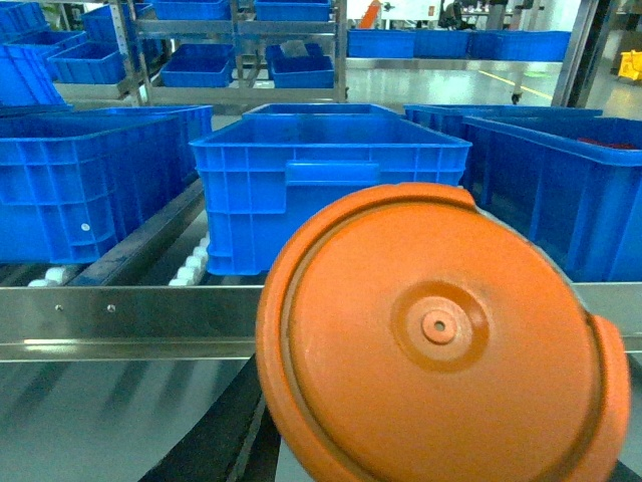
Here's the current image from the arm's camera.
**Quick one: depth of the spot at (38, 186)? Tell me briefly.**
Looking through the camera, the spot at (38, 186) is about 48.2 centimeters away.

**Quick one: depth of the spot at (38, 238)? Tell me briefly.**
Looking through the camera, the spot at (38, 238) is about 51.3 centimeters away.

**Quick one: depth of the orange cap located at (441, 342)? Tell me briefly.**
Looking through the camera, the orange cap located at (441, 342) is about 6.6 centimeters away.

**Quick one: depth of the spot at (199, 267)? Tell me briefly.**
Looking through the camera, the spot at (199, 267) is about 55.2 centimeters away.

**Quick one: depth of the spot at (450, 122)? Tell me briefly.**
Looking through the camera, the spot at (450, 122) is about 89.0 centimeters away.

